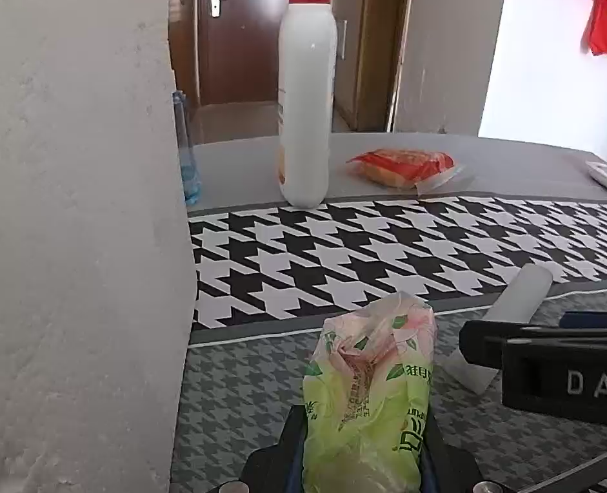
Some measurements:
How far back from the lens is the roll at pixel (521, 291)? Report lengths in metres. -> Approximately 0.200 m.
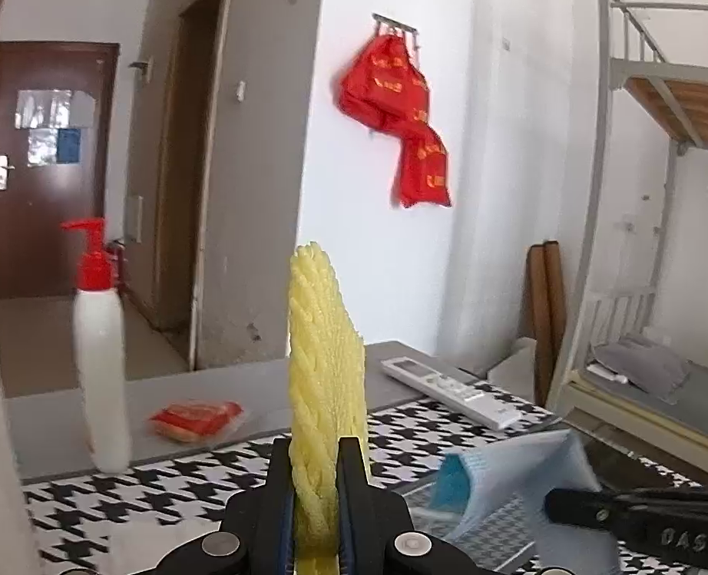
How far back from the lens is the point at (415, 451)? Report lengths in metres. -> Approximately 0.426 m.
